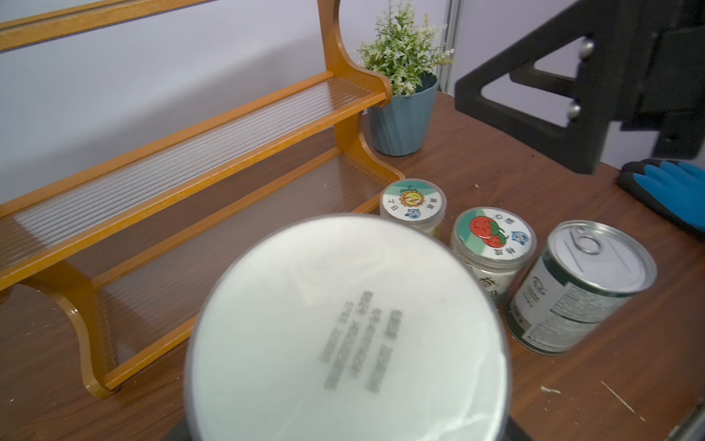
depth from camera for the red-fruit jar located at (493,241)
[meters] Roughly is fine.
The camera is 0.30 m from the red-fruit jar located at (493,241).
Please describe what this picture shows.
The picture shows a brown wood-grain surface holding a tiered rack, several round containers and a potted plant, with a black gripper part visible at the upper right.
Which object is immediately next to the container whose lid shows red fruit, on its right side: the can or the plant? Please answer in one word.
Can
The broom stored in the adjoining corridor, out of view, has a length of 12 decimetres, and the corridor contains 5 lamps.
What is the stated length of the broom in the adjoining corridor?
The stated length of the broom is 12 decimetres.
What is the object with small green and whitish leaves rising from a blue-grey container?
It is a potted plant.
How far from the camera would you say the spot at pixel (478,371) is? [meters] Roughly is fine.
The camera is 0.06 m from the spot at pixel (478,371).
What's the depth of the point located at (347,339) in this frame? [meters] Roughly is fine.
Around 0.07 m.
